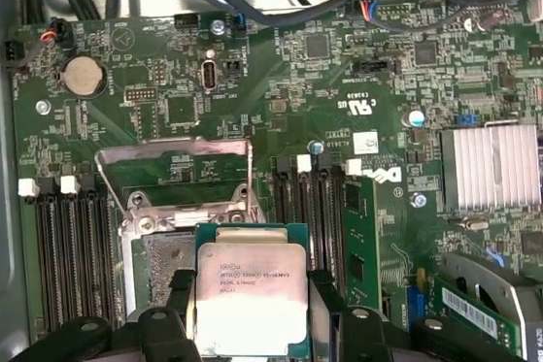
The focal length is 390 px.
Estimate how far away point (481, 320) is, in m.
0.151
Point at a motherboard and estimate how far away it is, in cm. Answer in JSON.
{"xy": [356, 129], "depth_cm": 20.5}
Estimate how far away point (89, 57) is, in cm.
19.7
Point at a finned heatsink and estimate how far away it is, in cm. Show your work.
Pixel: (490, 161)
Opposite edges: (488, 127), (493, 208)
Size in the image = sqrt((493 - 488)**2 + (208 - 127)**2) = 81 px
Physical size ~ 4.2 cm
Depth = focal length * physical size / size in the image = 390 * 4.2 / 81 = 20.2 cm
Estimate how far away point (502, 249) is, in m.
0.206
